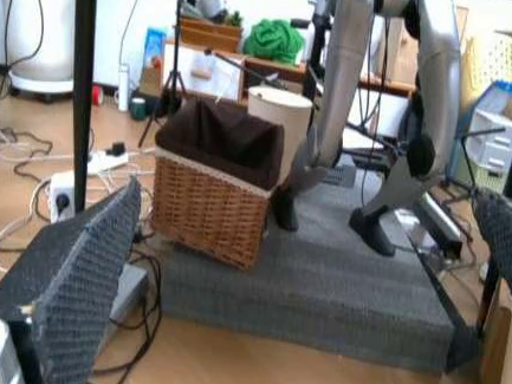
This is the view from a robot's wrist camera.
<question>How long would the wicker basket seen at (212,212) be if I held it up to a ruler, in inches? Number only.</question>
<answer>11.3</answer>
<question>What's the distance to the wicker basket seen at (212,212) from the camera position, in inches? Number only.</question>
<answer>38.7</answer>
